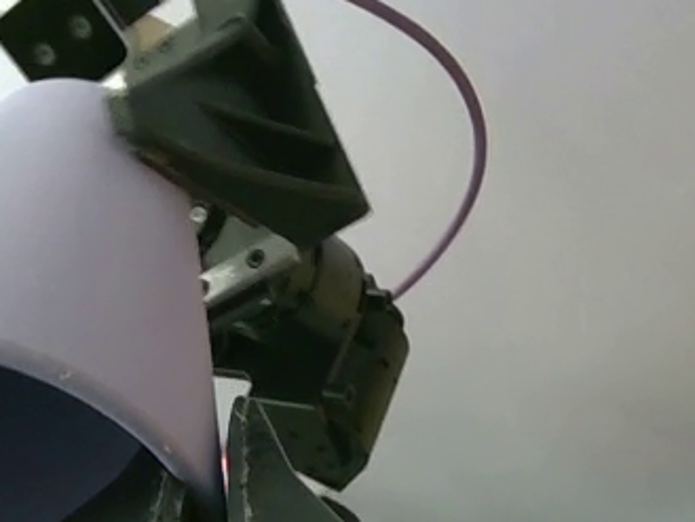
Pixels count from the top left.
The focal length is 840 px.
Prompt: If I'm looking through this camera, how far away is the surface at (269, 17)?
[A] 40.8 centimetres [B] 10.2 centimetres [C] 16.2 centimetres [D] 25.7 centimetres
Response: D

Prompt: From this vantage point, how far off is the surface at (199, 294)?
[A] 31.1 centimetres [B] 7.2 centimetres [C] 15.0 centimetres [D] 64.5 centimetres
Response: C

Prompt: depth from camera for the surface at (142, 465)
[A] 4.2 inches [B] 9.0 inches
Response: A

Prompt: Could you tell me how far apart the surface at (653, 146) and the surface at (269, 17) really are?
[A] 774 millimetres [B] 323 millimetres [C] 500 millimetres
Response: C

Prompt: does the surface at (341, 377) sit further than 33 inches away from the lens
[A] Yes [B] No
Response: B

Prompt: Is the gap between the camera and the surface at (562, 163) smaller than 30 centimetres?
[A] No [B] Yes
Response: A

